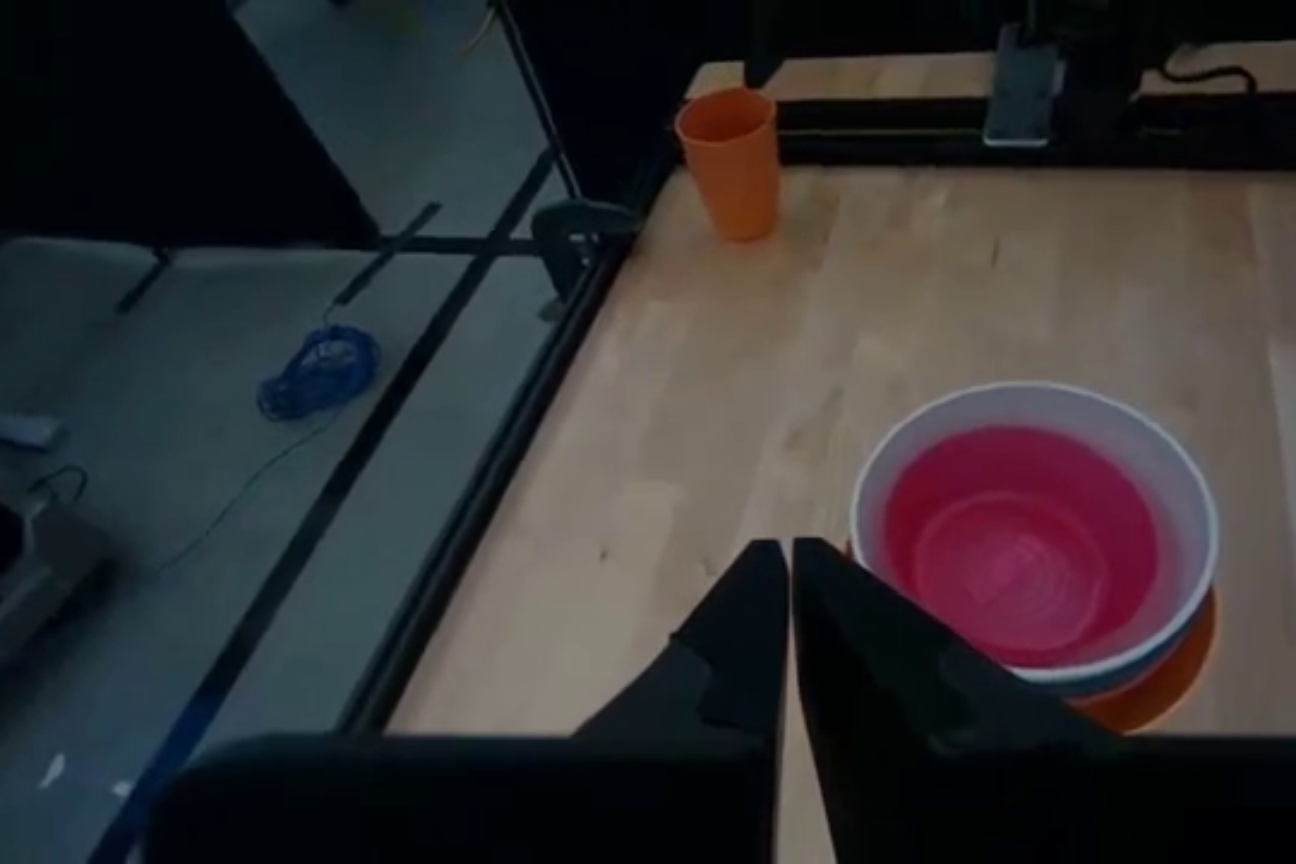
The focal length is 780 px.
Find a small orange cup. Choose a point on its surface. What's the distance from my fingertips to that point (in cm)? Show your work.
Where the fingertips would meet: pixel (783, 575), depth: about 11.0 cm
Small orange cup: pixel (723, 123), depth: about 63.5 cm
Forward = object depth - fingertip depth = 63.5 - 11.0 = 52.5 cm
Right of the fingertips: about 0.0 cm
Down from the fingertips: about -27.8 cm
Distance = sqrt(forward^2 + right^2 + down^2) = sqrt(52.5^2 + 0.0^2 + (-27.8)^2) = 59.4 cm
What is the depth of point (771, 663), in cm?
6.8
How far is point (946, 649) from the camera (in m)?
0.070
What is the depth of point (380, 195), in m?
2.513
